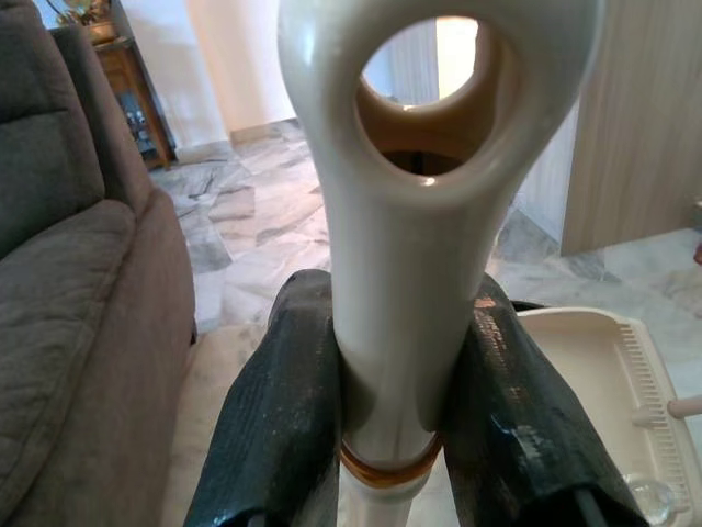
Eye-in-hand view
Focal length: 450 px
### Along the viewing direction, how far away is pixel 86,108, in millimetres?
~912 millimetres.

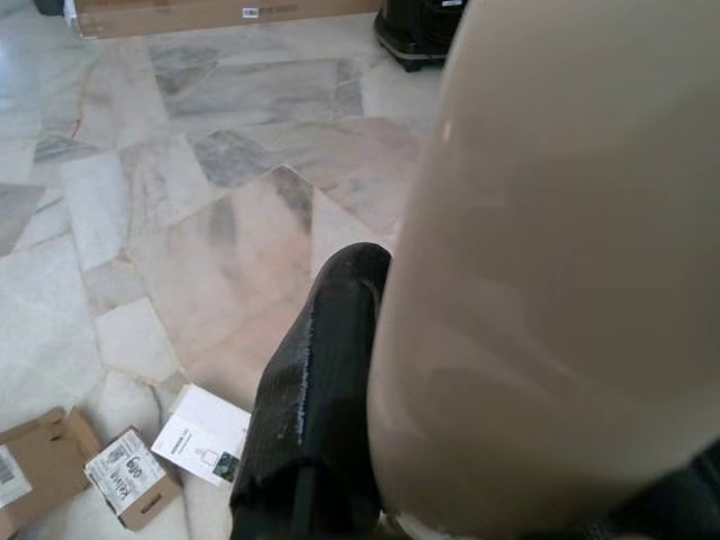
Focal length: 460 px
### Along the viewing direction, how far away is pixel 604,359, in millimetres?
~66 millimetres.

